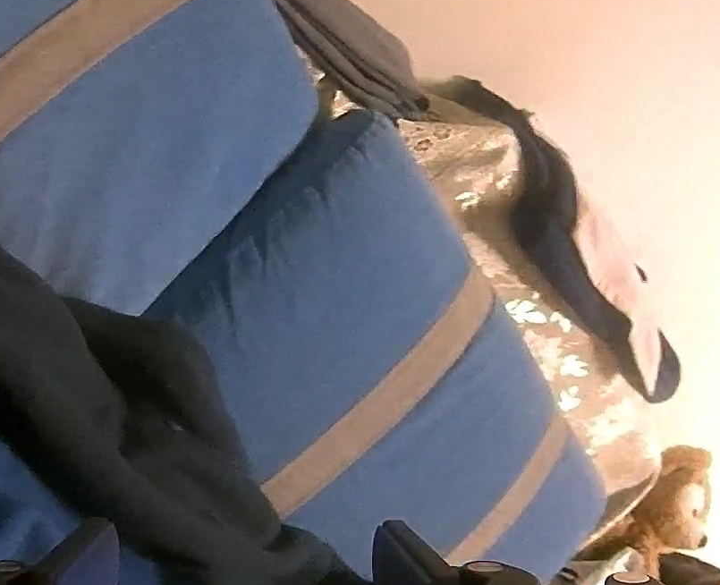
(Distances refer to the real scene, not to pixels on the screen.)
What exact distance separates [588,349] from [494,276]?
16.9 centimetres

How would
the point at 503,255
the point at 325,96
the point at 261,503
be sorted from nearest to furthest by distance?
the point at 261,503, the point at 325,96, the point at 503,255

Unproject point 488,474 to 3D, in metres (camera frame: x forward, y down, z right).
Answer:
(0.593, 0.166, 0.124)

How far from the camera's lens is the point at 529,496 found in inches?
24.79

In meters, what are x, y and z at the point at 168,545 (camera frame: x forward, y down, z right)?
(0.361, 0.151, -0.113)

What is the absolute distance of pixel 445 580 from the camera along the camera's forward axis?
0.10 m

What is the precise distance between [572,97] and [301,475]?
590mm

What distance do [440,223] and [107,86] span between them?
11.51 inches

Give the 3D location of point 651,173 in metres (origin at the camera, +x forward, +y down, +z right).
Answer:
(0.853, -0.175, 0.412)

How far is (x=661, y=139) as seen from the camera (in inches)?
32.86

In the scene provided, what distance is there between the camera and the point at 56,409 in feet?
1.07

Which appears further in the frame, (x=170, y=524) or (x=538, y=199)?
(x=538, y=199)

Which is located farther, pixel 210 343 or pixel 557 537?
pixel 557 537

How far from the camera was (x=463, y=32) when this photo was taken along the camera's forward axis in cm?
74.2

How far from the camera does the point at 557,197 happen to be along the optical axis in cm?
64.4

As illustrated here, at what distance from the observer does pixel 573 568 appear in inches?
29.92

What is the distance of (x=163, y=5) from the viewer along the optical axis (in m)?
0.38

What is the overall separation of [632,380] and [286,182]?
20.46 inches

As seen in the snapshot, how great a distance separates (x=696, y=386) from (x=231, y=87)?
0.94 metres

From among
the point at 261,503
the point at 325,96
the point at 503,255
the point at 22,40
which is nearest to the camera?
the point at 22,40

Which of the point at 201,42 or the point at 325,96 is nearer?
the point at 201,42

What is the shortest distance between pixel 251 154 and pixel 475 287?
232 mm

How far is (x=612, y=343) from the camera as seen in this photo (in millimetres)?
727
